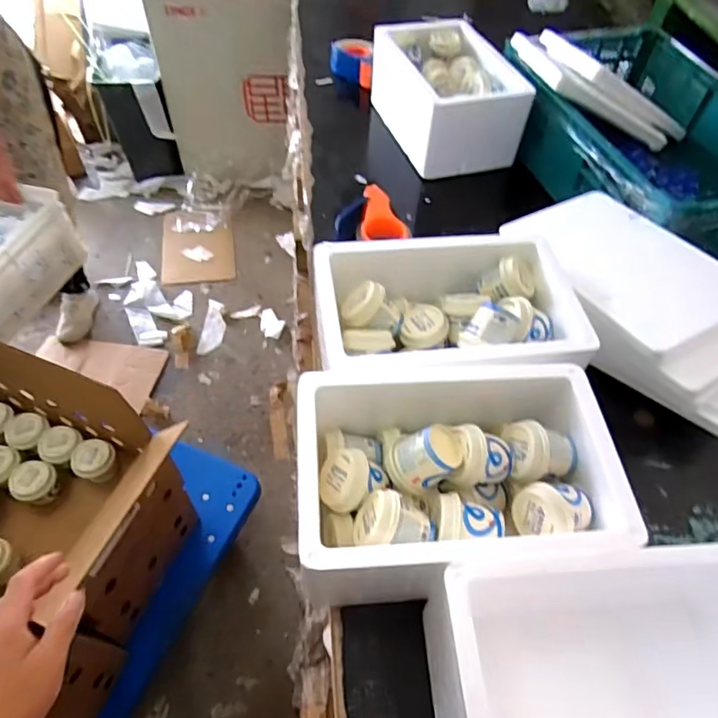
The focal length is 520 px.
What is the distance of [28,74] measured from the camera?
4.308 ft

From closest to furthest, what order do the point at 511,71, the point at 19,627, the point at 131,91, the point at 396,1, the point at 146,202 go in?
the point at 19,627 → the point at 511,71 → the point at 396,1 → the point at 131,91 → the point at 146,202

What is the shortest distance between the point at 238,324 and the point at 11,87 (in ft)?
2.863

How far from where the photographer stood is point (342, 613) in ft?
1.919

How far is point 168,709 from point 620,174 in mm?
1449

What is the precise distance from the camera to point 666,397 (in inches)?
27.30

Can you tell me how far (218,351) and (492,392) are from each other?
50.92 inches

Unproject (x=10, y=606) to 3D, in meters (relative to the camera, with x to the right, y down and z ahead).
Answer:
(-0.284, 0.203, 0.424)

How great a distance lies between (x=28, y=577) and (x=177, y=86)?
197.7cm

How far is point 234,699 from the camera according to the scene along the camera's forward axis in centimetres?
118.7

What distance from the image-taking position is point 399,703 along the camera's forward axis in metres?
0.535

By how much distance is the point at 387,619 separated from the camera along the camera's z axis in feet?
1.894

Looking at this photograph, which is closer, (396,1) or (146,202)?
(396,1)

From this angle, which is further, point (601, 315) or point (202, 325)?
point (202, 325)

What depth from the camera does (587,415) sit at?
22.94 inches

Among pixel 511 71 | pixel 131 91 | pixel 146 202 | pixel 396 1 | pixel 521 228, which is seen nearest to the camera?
pixel 521 228

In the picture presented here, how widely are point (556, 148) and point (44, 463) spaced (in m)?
1.115

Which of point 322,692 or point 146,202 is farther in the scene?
point 146,202

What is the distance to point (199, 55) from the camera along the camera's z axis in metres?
1.908

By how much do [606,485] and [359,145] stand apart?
1.041 metres

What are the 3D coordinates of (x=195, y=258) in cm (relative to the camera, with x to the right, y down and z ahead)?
(-62.9, -38.2, 204.6)

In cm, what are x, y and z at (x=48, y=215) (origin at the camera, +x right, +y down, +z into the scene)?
(-71.9, -32.9, 124.4)

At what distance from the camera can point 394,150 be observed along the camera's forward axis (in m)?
1.187
